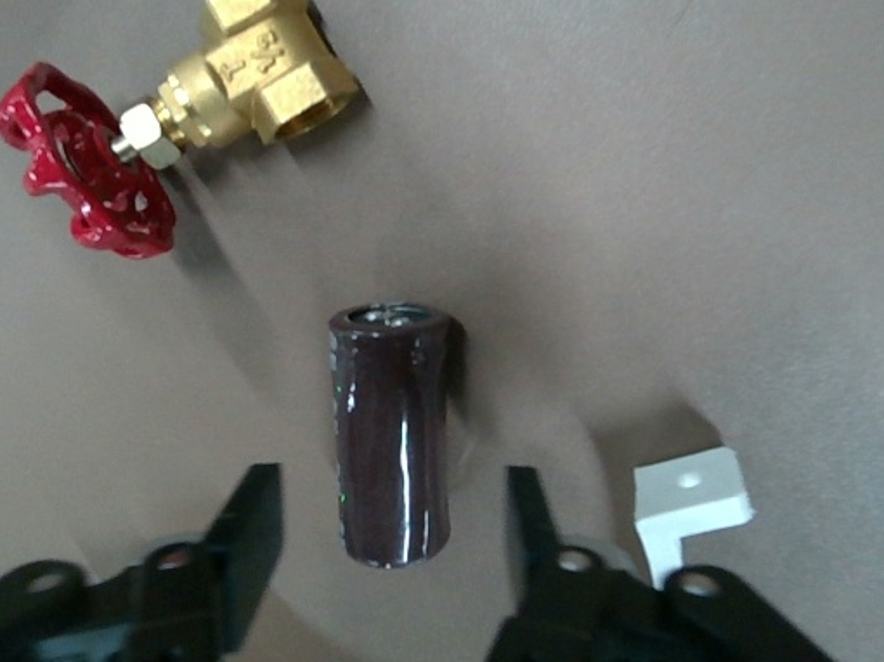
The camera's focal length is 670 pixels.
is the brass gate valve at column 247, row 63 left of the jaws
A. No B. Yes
B
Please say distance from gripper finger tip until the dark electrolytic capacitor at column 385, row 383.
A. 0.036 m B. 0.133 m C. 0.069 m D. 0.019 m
A
